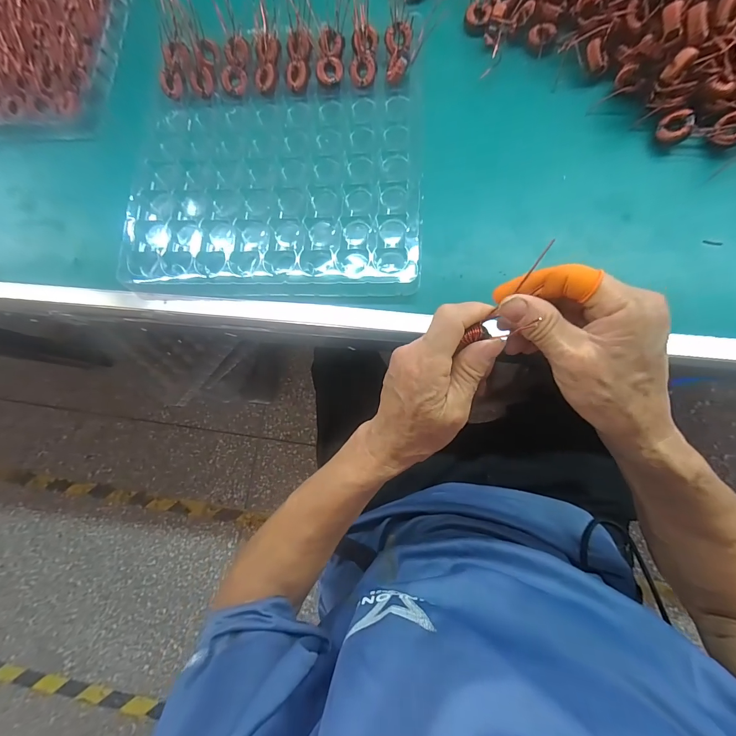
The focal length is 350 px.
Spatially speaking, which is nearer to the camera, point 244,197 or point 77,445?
point 244,197

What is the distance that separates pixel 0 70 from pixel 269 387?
2.467ft

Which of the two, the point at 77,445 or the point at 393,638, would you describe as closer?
the point at 393,638

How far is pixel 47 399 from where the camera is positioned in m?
1.13

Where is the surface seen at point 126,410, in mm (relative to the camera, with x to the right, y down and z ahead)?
(-782, 139, 1125)

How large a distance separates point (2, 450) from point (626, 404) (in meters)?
1.58

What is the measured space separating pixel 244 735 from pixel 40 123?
594mm

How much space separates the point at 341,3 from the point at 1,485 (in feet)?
4.86

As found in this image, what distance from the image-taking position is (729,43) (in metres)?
0.27

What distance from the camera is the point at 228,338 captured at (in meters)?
0.78

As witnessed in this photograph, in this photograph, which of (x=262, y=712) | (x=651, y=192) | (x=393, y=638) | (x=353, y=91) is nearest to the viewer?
(x=262, y=712)

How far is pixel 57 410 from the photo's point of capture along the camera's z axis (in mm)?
1131

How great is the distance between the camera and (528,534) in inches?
14.20

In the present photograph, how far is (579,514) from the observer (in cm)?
39.2

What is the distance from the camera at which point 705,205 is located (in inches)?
12.17

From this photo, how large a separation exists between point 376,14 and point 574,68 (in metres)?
0.20

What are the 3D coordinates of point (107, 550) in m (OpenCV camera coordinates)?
(-0.758, 0.531, 1.012)

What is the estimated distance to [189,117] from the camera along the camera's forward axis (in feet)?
1.22

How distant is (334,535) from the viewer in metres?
0.29

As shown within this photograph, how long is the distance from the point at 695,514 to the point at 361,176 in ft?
1.24

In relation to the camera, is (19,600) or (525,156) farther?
(19,600)

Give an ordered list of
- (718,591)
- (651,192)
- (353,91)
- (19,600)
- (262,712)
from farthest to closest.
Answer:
1. (19,600)
2. (353,91)
3. (651,192)
4. (718,591)
5. (262,712)

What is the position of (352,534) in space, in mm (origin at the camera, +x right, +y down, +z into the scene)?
(-18, 192, 401)
